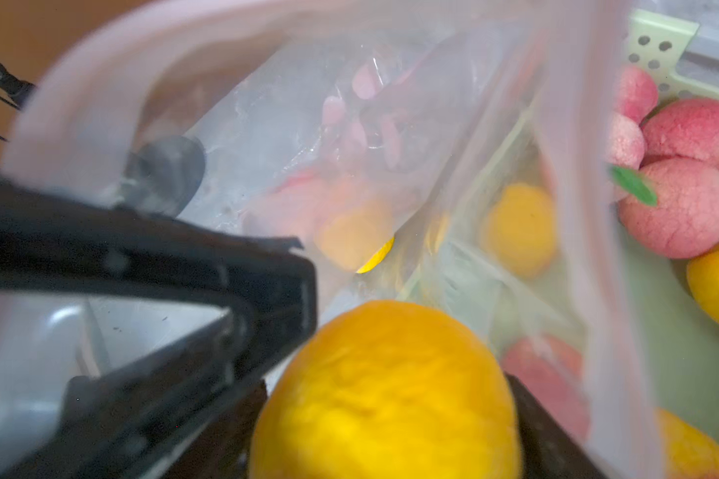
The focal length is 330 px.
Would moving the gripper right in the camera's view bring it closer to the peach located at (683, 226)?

Yes.

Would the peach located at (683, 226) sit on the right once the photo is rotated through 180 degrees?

No.

